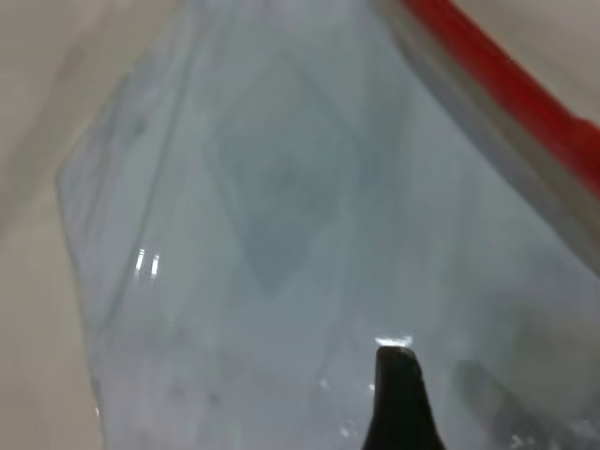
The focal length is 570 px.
Question: Of pixel <150, 145> and pixel <573, 292>, which is a longer way from the camera?
Answer: Pixel <150, 145>.

Question: What's the range from the camera to pixel <311, 386> in cm?
Answer: 19.3 cm.

Question: Which is nearer to the camera, would you say: pixel <324, 16> or pixel <447, 337>?
Answer: Pixel <447, 337>.

Question: Range to pixel <80, 271> in cm?
Answer: 32.0 cm.

